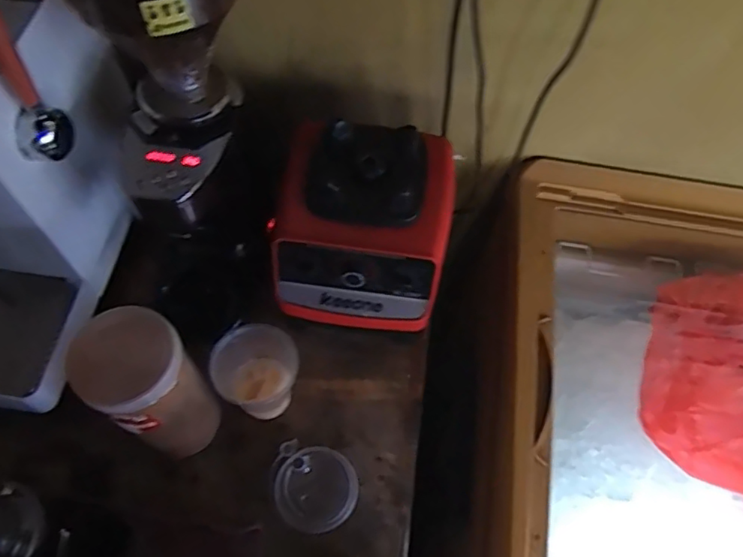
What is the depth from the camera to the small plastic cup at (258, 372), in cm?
63.0
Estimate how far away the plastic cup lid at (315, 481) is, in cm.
63.1
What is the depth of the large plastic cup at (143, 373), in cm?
57.3
